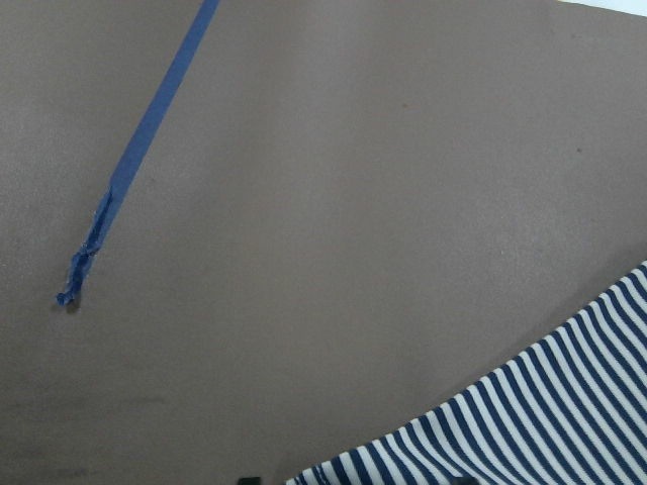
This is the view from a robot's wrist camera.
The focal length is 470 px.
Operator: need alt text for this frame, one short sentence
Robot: A navy and white striped cloth and a blue strip with a crumpled end on a grey-brown surface.
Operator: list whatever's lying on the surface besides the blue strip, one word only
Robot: Fabric
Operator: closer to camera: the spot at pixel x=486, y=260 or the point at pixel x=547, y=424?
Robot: point at pixel x=547, y=424
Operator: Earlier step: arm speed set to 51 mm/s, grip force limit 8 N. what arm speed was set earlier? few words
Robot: 51 mm/s
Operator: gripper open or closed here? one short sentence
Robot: Can't tell for sure, only small dark bits show at the bottom edge.
